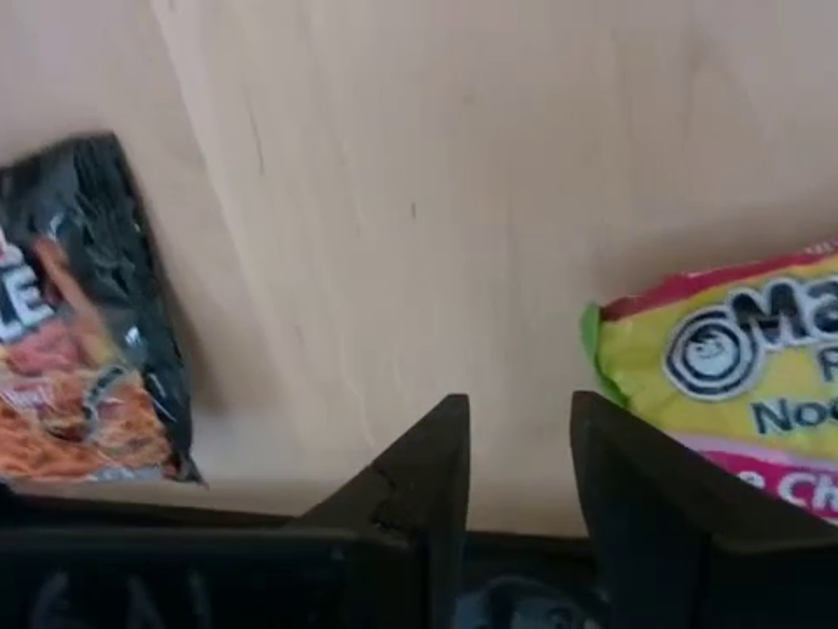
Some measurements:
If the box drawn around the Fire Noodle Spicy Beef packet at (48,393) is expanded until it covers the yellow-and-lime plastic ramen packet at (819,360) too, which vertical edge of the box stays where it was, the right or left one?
left
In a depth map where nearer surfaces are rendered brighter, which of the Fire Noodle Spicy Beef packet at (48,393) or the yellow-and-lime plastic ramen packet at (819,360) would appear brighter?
the yellow-and-lime plastic ramen packet
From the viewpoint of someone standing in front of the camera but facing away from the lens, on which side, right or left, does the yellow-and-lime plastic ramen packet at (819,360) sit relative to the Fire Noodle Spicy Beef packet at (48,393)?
right
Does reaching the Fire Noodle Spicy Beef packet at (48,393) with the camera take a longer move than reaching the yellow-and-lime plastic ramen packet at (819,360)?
yes
